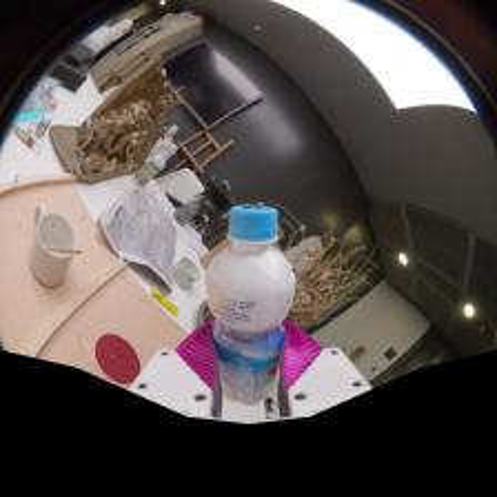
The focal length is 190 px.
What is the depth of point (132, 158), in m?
0.620
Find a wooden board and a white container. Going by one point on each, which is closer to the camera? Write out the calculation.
Wooden board: pixel (120, 307), depth: about 30.4 cm
White container: pixel (251, 285), depth: about 9.5 cm
Compare the depths: 9.5 < 30.4
Answer: white container
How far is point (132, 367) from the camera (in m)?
0.231
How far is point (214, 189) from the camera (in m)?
2.144
